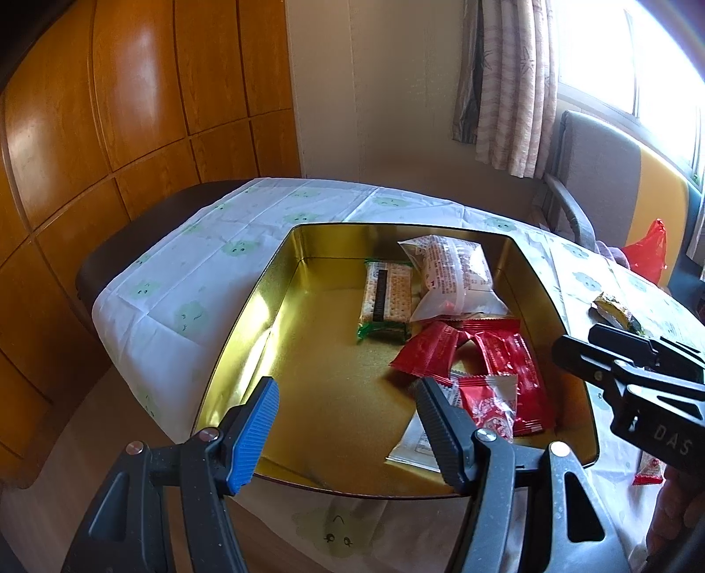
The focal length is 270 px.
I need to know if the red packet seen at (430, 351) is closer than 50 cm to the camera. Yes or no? Yes.
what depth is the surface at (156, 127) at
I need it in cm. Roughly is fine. 69 cm.
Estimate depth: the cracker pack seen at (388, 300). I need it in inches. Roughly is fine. 10 in.
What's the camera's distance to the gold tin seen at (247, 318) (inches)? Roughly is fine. 9 in.
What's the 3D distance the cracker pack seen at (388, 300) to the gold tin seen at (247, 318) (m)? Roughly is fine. 0.13 m.
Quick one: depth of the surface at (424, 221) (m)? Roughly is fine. 0.42 m.
